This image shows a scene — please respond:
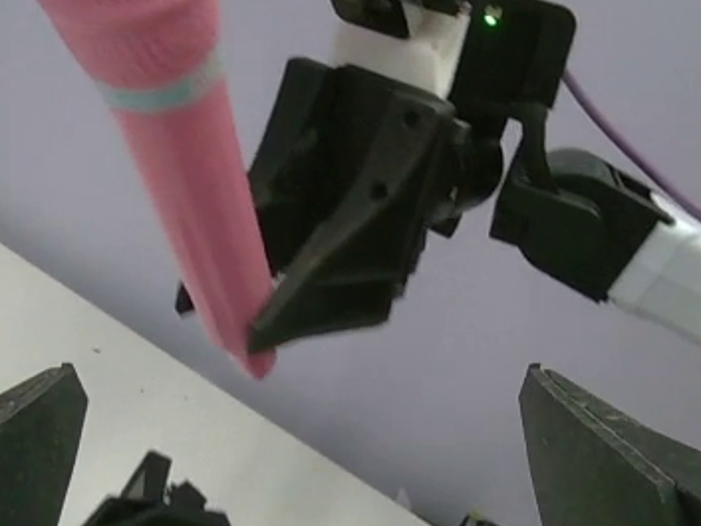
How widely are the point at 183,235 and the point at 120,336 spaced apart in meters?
0.632

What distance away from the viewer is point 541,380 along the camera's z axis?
13.8 cm

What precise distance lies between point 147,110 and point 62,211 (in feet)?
2.405

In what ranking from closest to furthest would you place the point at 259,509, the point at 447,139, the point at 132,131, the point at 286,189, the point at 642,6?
the point at 132,131 → the point at 447,139 → the point at 286,189 → the point at 642,6 → the point at 259,509

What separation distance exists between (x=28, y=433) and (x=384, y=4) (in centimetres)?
24.8

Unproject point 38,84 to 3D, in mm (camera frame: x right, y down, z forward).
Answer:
(-344, -197, 855)

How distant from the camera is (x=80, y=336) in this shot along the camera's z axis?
0.819 m

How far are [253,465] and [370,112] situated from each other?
52.9cm

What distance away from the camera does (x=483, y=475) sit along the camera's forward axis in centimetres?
85.5

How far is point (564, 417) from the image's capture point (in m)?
0.123

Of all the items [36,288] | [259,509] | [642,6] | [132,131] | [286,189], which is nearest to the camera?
[132,131]

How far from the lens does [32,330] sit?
0.792 metres

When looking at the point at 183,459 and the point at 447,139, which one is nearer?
the point at 447,139

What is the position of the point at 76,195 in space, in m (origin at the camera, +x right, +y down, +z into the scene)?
(-0.314, -0.077, 0.884)

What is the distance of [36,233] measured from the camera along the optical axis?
0.912 meters

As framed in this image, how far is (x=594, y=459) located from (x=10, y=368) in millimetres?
722

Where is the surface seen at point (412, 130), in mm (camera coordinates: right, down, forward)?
(24, -53, 312)

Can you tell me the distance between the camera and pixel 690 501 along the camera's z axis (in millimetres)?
84

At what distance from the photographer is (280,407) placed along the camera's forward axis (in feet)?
2.918

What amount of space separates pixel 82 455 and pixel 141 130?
1.758 ft

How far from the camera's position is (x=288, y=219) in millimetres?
351

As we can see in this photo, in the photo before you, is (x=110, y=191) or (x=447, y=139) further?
(x=110, y=191)

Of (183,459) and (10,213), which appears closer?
(183,459)
